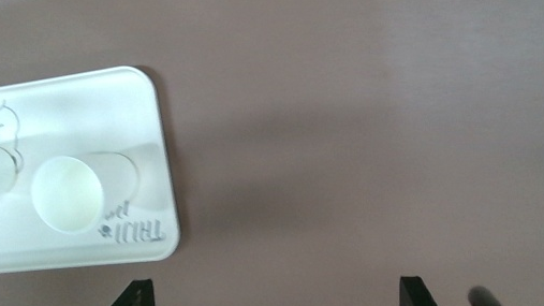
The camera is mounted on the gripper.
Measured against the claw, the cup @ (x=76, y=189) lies left.
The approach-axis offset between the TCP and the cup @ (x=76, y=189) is 26.1 cm.
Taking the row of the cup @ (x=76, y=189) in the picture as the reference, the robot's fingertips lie below it.
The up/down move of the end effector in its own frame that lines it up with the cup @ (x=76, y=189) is 2.9 cm down.
